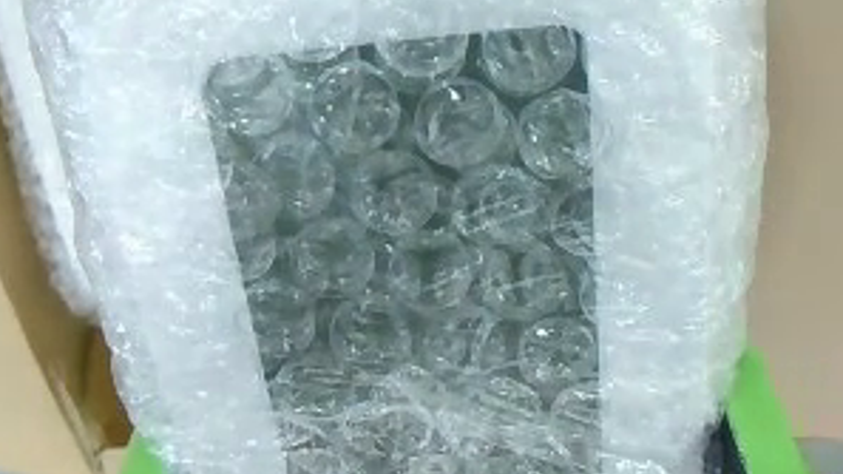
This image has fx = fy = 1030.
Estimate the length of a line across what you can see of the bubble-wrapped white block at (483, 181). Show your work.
Physical size ≈ 7.7 cm
Endpoints: (69, 181), (759, 181)
Apparent size = 759 − 69 = 690 px
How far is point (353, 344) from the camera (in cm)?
11.4
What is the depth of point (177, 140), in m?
0.105
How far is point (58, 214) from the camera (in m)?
0.291
